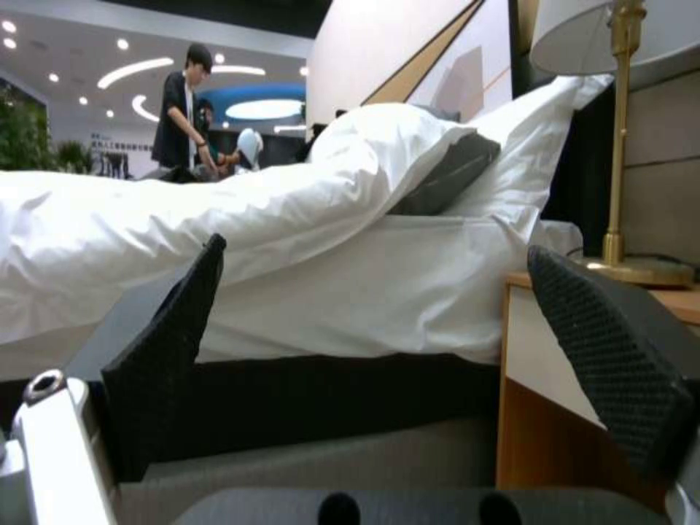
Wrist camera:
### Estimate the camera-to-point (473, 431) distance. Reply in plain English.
Point (473, 431) is at a depth of 0.830 m.

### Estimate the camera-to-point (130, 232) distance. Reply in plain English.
Point (130, 232) is at a depth of 0.530 m.

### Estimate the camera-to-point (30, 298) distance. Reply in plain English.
Point (30, 298) is at a depth of 0.494 m.

